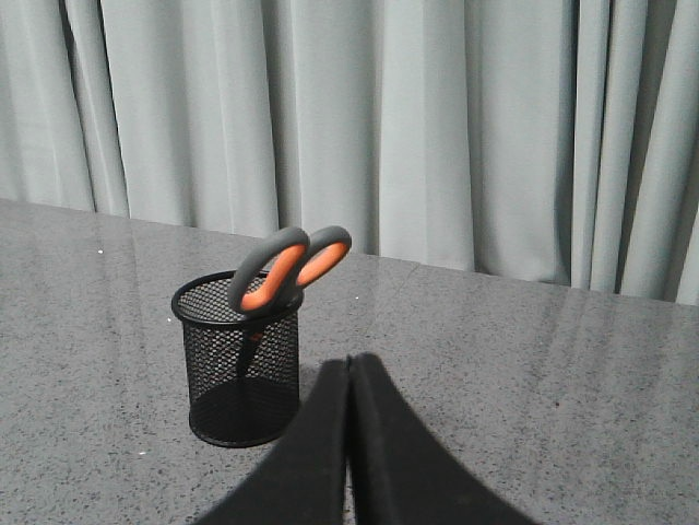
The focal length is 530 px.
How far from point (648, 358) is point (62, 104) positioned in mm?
860

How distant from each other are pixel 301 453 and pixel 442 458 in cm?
2.0

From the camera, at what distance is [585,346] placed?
506 mm

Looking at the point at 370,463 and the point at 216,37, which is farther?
the point at 216,37

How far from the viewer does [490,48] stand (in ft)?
2.04

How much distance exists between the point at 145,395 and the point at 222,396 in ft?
0.31

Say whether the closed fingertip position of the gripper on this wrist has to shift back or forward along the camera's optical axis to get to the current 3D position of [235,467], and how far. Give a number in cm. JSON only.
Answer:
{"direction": "forward", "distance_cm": 23.1}

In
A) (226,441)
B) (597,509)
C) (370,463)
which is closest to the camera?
(370,463)

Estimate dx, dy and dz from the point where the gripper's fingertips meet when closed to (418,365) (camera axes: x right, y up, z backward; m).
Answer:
(0.056, -0.068, -0.351)

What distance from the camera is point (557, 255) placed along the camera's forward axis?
26.20 inches

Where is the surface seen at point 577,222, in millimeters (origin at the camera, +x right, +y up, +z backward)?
(262, 33, -629)

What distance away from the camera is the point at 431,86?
0.61 m

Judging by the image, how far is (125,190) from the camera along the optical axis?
862 mm

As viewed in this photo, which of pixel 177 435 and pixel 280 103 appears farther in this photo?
pixel 280 103

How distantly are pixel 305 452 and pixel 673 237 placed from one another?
655mm

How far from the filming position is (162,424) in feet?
1.27

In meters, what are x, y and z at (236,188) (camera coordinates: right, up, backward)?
(-0.167, 0.089, -0.765)

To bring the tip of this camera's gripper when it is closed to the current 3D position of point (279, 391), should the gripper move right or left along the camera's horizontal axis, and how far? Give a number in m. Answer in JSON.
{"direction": "left", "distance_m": 0.052}

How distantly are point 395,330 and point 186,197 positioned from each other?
18.21 inches

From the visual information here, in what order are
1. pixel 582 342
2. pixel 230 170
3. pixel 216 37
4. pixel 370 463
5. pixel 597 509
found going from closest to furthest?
pixel 370 463 < pixel 597 509 < pixel 582 342 < pixel 216 37 < pixel 230 170

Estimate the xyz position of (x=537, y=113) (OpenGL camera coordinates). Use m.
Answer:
(0.212, 0.158, -0.619)

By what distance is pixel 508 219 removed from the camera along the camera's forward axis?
0.68 metres

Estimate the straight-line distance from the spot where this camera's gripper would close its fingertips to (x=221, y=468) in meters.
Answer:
0.27

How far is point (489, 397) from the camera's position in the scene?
426mm

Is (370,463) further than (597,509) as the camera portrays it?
No

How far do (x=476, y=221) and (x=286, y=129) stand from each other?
288mm

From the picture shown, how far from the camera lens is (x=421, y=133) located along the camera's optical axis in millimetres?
638
